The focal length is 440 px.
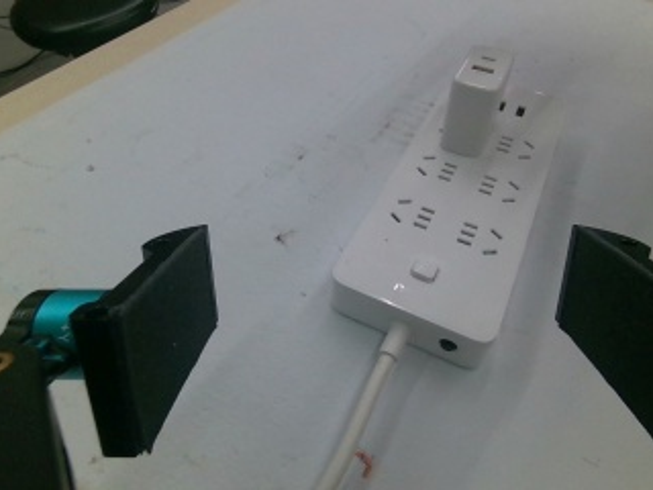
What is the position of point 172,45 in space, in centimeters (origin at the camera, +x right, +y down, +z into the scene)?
(-14.7, -19.0, 42.8)

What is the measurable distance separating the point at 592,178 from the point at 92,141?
0.37 metres

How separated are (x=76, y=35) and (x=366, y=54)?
2.751 feet

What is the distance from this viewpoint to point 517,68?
1.290ft

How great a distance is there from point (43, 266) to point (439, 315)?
0.23 meters

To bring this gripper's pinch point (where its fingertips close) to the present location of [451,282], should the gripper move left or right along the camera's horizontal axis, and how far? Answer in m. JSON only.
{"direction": "right", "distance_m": 0.048}

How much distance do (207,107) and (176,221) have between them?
12.3 centimetres

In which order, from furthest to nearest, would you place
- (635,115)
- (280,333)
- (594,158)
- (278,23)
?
(278,23) → (635,115) → (594,158) → (280,333)

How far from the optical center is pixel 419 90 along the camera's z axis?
1.225 ft

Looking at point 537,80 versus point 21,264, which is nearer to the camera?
point 21,264

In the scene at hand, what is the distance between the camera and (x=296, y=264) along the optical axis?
0.27 m

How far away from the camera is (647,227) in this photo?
276 millimetres

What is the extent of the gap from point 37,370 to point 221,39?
0.43 m

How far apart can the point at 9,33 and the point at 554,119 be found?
7.749ft

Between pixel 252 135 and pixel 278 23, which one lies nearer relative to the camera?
pixel 252 135

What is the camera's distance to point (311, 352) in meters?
0.23

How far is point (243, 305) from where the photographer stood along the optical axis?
250mm

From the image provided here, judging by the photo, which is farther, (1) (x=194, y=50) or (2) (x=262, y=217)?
(1) (x=194, y=50)

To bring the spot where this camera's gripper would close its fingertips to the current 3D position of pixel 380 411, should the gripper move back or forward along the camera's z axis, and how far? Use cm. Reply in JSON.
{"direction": "forward", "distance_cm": 9.9}

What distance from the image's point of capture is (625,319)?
82mm

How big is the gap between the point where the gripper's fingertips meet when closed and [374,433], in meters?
0.12

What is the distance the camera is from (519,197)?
25.6cm

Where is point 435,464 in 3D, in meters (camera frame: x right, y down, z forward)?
(0.049, 0.099, 0.196)

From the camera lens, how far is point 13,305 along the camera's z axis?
0.838 feet

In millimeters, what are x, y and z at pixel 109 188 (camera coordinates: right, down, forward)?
(-149, -39, 310)

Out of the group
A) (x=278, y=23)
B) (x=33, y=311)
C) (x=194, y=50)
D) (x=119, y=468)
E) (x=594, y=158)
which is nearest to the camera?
(x=33, y=311)

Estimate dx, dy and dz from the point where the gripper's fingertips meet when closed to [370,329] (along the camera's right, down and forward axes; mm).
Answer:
(9, 38, 125)
